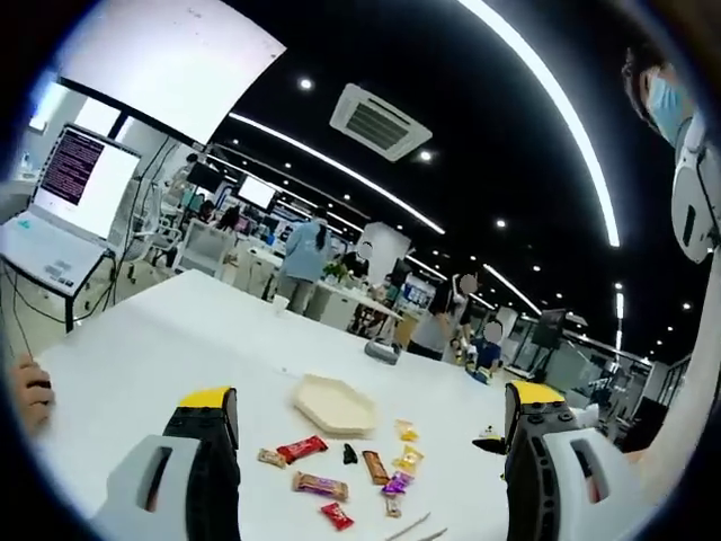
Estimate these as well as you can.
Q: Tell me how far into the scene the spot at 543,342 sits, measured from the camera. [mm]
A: It's about 1670 millimetres away.
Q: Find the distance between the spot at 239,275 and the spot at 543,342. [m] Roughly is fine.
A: Roughly 3.23 metres.
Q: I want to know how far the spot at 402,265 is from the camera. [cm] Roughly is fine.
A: About 427 centimetres from the camera.
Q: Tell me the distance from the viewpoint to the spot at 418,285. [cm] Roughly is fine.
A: Roughly 567 centimetres.
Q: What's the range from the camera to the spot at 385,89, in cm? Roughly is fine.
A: I'd estimate 172 centimetres.
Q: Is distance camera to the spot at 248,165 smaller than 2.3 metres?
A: Nope.
